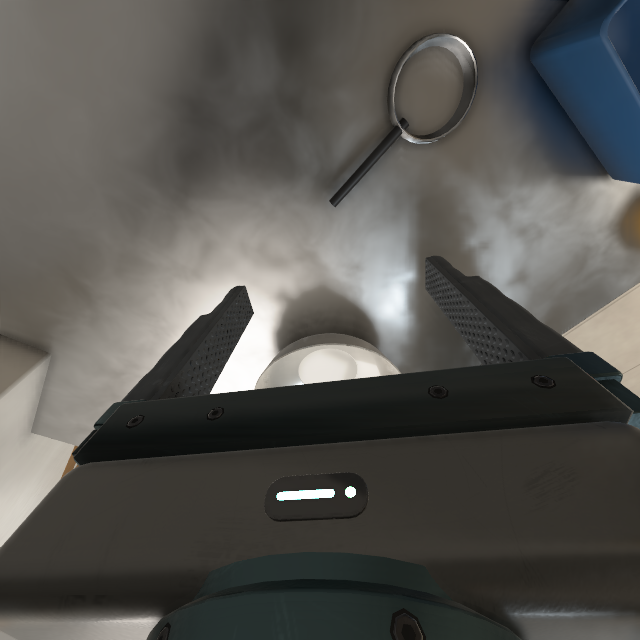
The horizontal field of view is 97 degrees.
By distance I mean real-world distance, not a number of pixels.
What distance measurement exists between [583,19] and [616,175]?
0.17 m

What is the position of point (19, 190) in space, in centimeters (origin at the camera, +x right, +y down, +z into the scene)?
(-32.7, -14.1, 30.7)

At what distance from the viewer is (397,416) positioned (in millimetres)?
65

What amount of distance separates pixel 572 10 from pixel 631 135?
0.11m

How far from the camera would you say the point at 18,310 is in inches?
15.44

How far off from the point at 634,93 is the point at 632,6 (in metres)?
0.10

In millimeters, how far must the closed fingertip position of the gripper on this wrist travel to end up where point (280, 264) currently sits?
174

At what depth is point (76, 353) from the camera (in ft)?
1.44

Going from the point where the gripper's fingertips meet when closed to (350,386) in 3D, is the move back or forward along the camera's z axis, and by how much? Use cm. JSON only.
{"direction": "back", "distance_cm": 13.0}

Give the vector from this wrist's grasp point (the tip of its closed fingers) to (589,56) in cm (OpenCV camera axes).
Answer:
(18.8, -17.0, 0.1)

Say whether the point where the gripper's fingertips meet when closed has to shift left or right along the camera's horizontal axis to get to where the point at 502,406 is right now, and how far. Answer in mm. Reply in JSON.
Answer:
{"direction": "right", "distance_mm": 30}

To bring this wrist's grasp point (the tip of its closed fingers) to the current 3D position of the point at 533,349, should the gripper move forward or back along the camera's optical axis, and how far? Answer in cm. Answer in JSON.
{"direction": "back", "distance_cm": 11.4}

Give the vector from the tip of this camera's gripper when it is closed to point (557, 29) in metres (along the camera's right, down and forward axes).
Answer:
(0.179, -0.208, 0.019)

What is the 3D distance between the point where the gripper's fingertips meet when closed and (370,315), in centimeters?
21.3

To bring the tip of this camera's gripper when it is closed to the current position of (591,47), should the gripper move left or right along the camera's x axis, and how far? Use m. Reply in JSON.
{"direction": "right", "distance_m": 0.183}

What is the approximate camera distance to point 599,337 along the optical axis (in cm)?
158.7

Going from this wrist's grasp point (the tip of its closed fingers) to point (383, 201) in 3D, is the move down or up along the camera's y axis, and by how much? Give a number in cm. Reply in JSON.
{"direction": "up", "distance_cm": 11.1}

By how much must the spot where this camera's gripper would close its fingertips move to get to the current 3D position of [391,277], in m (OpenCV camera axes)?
(0.085, -0.033, 0.170)

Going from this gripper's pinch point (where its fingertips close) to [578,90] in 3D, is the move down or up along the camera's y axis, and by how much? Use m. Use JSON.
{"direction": "up", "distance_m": 0.173}

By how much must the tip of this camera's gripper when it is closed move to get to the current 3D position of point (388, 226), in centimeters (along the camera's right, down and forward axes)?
(7.2, -8.8, 13.2)
